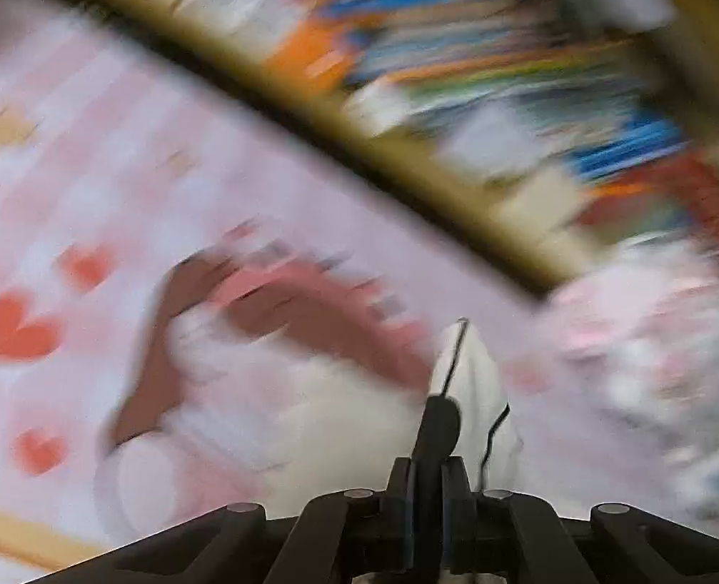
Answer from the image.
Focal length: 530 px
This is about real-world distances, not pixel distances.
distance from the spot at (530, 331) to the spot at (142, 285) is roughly 34.7cm
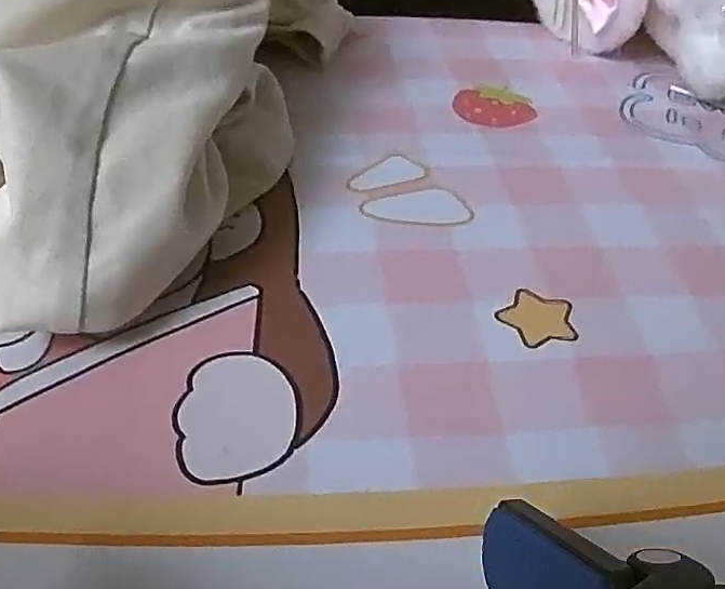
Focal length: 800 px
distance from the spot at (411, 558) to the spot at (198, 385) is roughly 7.6cm
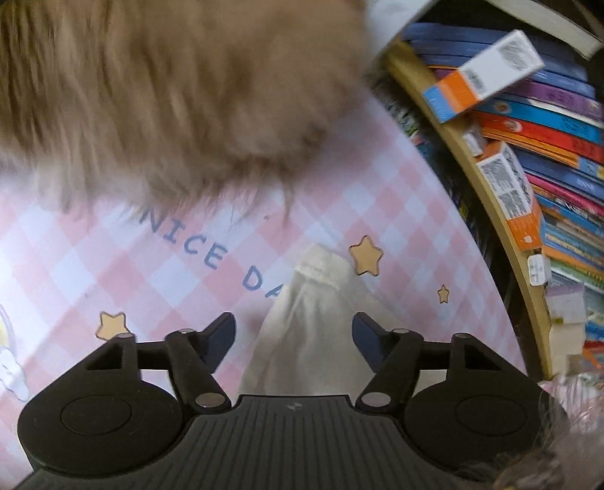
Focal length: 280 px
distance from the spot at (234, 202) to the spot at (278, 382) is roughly 13.1cm
